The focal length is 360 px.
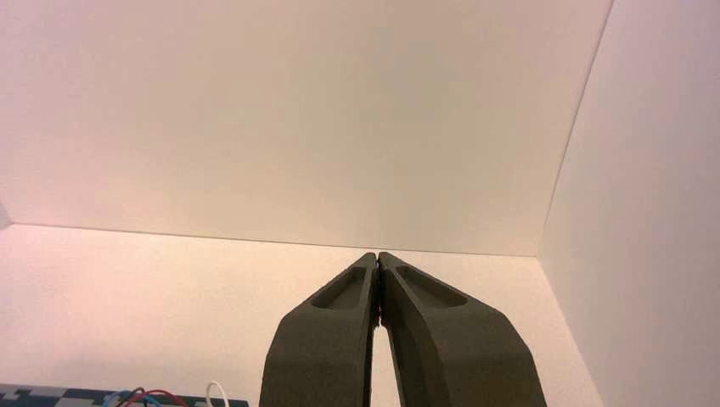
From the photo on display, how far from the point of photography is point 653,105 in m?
0.396

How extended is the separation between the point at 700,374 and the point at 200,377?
553 millimetres

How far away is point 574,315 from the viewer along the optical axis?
528mm

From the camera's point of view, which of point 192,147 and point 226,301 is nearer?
point 226,301

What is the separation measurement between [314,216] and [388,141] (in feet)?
0.677

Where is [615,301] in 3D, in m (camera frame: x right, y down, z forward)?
(0.324, 0.119, 0.443)

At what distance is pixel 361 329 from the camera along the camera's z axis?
79 millimetres

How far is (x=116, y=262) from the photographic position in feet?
2.237

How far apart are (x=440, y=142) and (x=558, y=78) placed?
188mm

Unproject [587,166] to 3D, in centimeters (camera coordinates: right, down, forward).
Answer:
(33.6, -5.6, 51.5)

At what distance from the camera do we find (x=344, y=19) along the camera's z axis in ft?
1.661

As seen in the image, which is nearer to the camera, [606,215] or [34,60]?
[606,215]

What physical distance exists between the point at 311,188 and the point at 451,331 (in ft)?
1.943

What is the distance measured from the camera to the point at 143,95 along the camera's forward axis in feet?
1.984

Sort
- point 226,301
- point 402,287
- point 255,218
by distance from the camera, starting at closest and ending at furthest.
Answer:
point 402,287
point 226,301
point 255,218

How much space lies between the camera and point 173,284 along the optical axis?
2.068ft

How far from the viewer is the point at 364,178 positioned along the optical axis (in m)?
0.632

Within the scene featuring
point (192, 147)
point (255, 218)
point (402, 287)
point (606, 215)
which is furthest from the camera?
point (255, 218)

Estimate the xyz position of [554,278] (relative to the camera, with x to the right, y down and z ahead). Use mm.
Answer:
(333, 122, 596)

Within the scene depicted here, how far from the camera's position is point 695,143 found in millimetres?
343

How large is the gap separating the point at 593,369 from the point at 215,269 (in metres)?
0.611

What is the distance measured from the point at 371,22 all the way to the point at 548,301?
0.511 meters

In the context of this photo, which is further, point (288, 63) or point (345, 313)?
point (288, 63)
